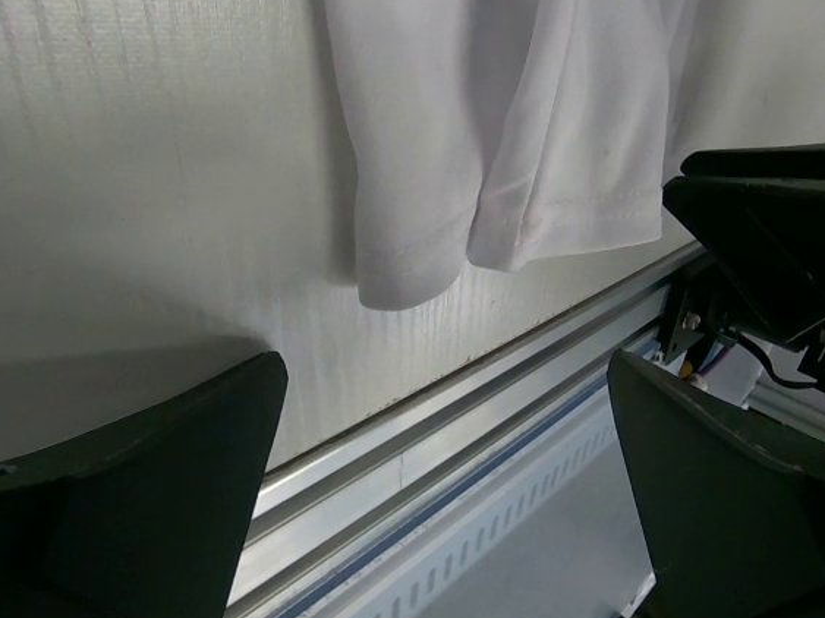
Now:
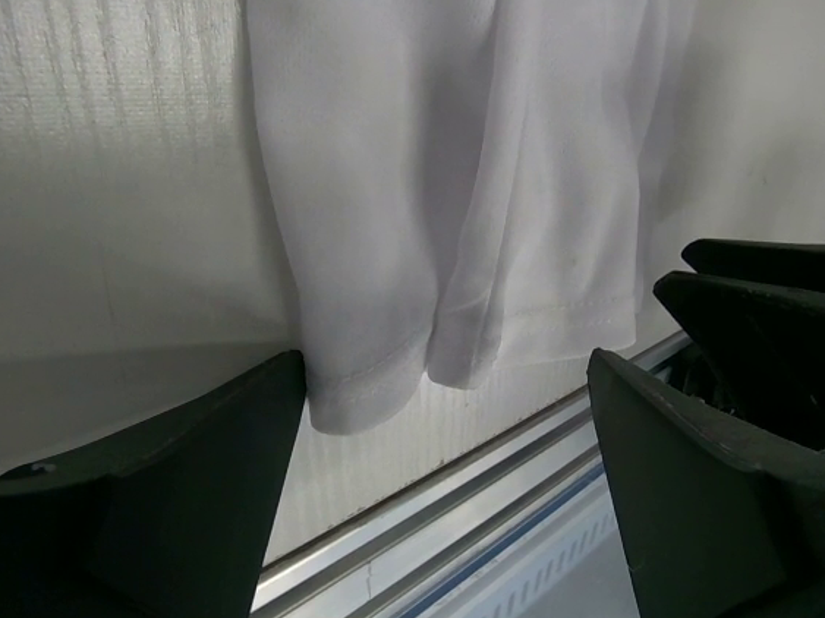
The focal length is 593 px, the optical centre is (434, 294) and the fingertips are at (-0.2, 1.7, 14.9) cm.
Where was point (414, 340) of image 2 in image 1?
[459, 221]
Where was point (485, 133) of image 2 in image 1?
[539, 5]
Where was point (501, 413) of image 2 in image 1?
[522, 314]
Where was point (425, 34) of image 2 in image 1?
out of view
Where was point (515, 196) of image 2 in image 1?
[563, 77]
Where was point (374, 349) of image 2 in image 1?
[425, 224]
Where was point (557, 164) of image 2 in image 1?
[596, 53]
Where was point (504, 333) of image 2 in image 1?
[543, 219]
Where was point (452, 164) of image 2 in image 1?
[498, 45]
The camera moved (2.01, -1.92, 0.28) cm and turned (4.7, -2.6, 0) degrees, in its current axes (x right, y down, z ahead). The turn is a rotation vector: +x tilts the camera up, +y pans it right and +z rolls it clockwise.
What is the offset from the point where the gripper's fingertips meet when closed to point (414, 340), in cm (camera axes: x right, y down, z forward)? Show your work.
Same point in image 1: (459, 221)
Lens distortion: small
Without the rotation = (459, 221) rotated by (-4.7, 2.6, 0) degrees = (486, 270)
Parallax in x = 486 - 414 = 72 px
Pixels from centre = 486 - 434 = 52 px
Depth = (focal length * move right - pixels from centre * move ahead) / parallax = (593 * 2.01 - 52 * 0.28) / 72 = (1191.93 - 14.56) / 72 = 1177.37 / 72 = 16.4 cm
Right of the camera = (x - centre x) * depth / focal length = (414 - 434) * 16.4 / 593 = -0.6 cm
Down from the camera = (y - centre y) * depth / focal length = (340 - 294) * 16.4 / 593 = 1.3 cm
From the fingertips = (right, down, depth) - fingertips = (-0.6, 1.3, 16.4) - (-0.2, 1.7, 14.9) = (-0.4, -0.4, 1.5) cm
Is that point where the fingertips would close? maybe
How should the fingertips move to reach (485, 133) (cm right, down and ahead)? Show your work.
Same point in image 1: (539, 5)
Lens distortion: small
Without the rotation = (539, 5) rotated by (-4.7, 2.6, 0) degrees = (563, 61)
Parallax in x = 563 - 485 = 78 px
Pixels from centre = 563 - 434 = 129 px
Depth = (focal length * move right - pixels from centre * move ahead) / parallax = (593 * 2.01 - 129 * 0.28) / 78 = (1191.93 - 36.12) / 78 = 1155.81 / 78 = 14.8 cm
Right of the camera = (x - centre x) * depth / focal length = (485 - 434) * 14.8 / 593 = 1.3 cm
Down from the camera = (y - centre y) * depth / focal length = (133 - 294) * 14.8 / 593 = -4.0 cm
From the fingertips = (right, down, depth) - fingertips = (1.3, -4.0, 14.8) - (-0.2, 1.7, 14.9) = (1.5, -5.7, -0.1) cm
Is that point where the fingertips would close? no
